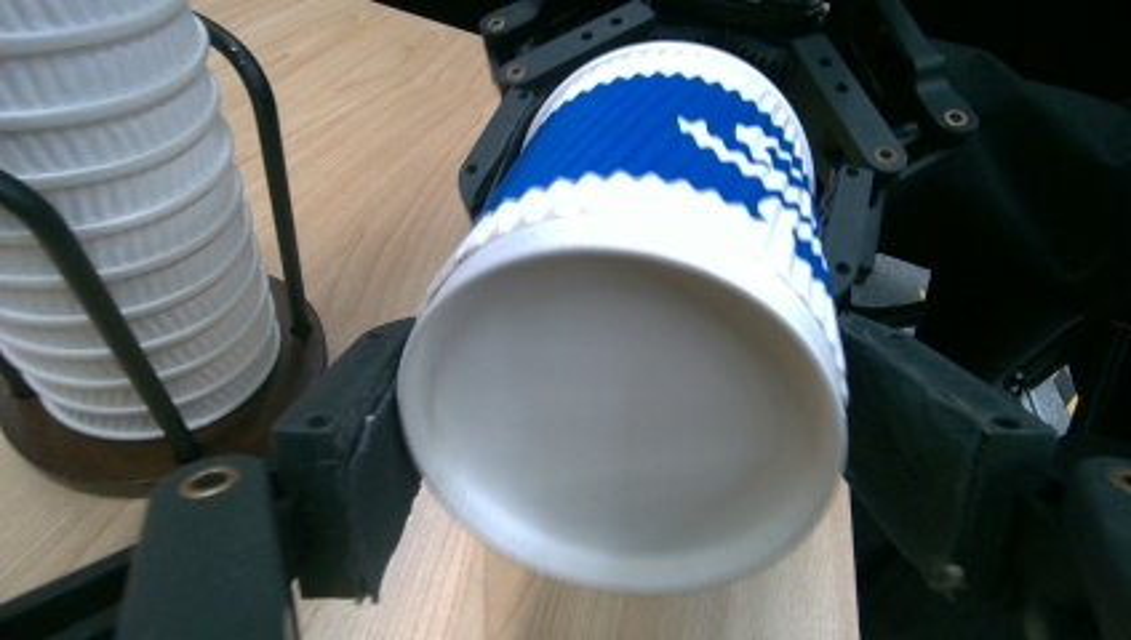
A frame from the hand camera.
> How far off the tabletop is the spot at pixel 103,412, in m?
about 0.029 m
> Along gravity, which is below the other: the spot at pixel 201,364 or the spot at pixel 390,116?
the spot at pixel 390,116
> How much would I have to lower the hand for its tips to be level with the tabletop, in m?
about 0.123 m
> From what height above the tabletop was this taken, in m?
about 0.205 m
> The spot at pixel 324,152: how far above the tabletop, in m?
about 0.000 m
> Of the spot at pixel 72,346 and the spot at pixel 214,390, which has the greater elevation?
the spot at pixel 72,346
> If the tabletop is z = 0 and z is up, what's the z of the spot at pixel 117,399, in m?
about 0.034 m
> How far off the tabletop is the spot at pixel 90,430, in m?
about 0.015 m
